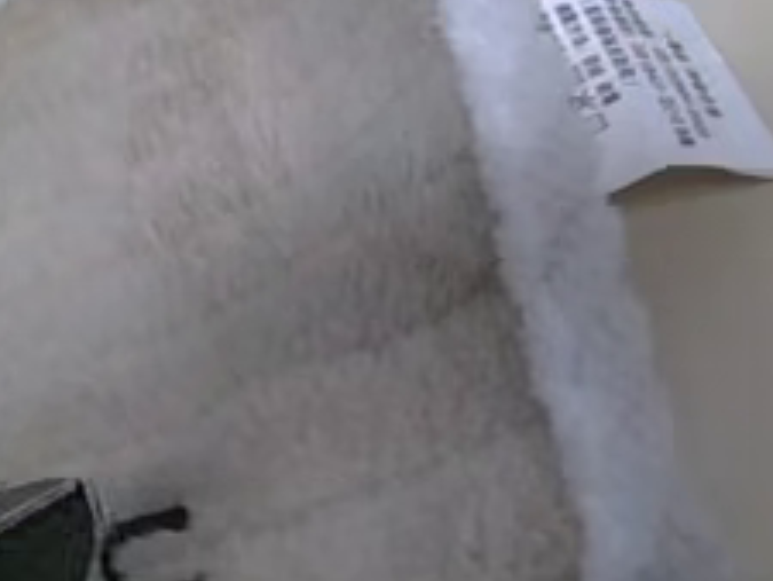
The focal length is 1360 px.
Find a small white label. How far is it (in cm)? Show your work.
Position in the image: (661, 91)
Endpoints: (583, 113), (725, 62)
Span in pixels = sqrt((725 - 583)^2 + (113 - 62)^2) = 151 px
True span ≈ 1.3 cm
Depth = focal length * true span / span in pixels = 1360 * 1.3 / 151 = 11.7 cm
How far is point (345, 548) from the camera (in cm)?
11.0
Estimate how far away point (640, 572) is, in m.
0.105
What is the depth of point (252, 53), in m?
0.132
